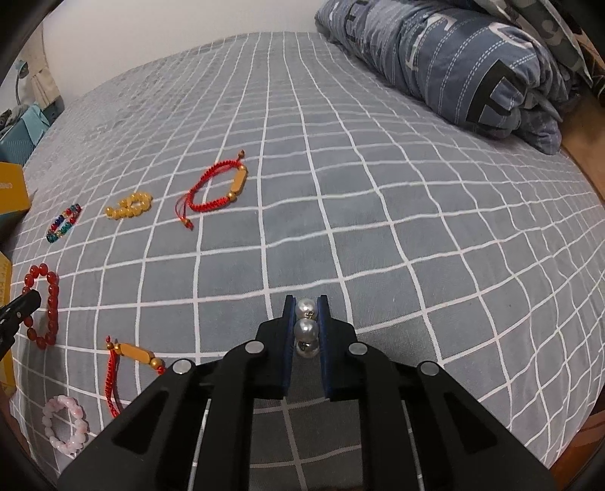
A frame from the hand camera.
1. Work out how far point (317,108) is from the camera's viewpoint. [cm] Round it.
31 cm
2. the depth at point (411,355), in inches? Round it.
5 in
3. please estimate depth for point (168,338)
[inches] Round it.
5 in
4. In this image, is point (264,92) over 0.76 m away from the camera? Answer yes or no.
no
